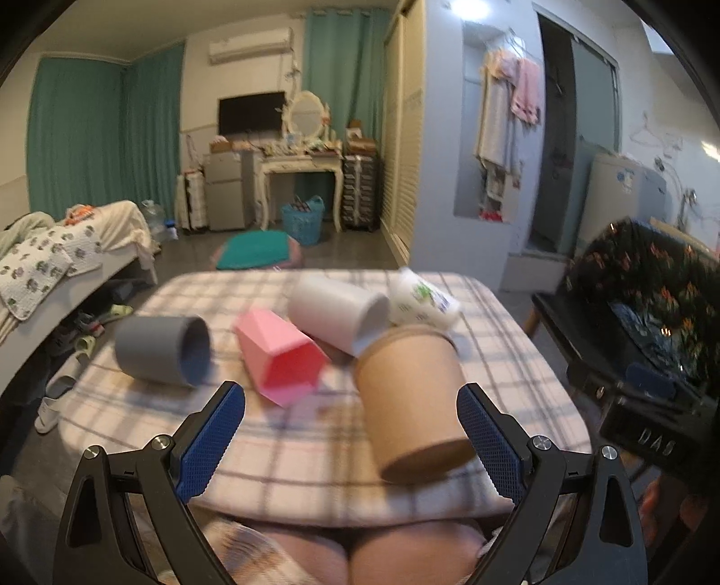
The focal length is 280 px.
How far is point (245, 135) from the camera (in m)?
2.298
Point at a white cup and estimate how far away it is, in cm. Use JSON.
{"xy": [416, 299], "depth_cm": 30.2}
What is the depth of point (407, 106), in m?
1.464
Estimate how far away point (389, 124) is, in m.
2.037
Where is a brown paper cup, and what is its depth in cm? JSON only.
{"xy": [408, 376], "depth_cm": 17.0}
